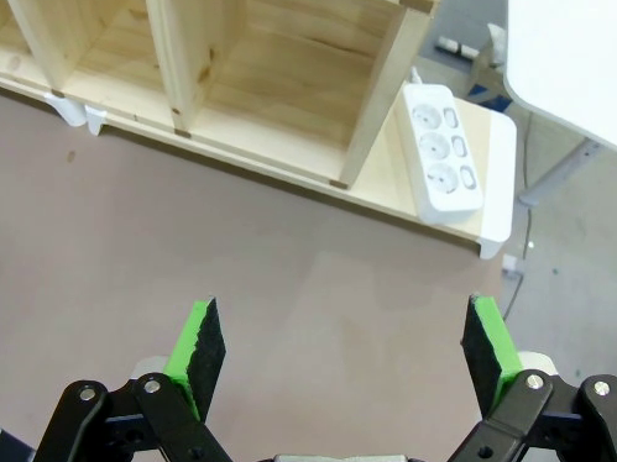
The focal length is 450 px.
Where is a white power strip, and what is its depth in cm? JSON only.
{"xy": [445, 182], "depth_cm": 49.7}
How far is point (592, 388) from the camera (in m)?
0.083
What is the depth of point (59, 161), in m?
0.519
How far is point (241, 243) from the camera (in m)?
0.517
